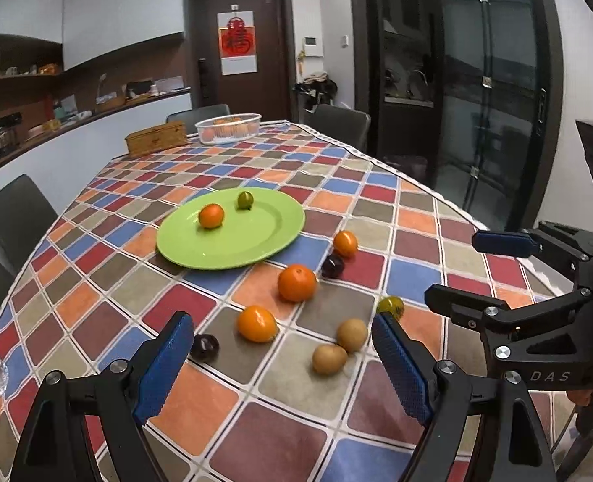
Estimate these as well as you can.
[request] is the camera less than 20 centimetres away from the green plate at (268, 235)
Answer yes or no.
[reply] No
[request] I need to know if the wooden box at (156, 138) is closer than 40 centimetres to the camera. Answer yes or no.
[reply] No
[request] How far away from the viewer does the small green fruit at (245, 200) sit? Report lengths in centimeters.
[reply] 41.7
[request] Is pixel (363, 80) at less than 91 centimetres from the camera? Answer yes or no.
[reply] No
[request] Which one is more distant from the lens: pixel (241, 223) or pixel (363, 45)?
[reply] pixel (363, 45)
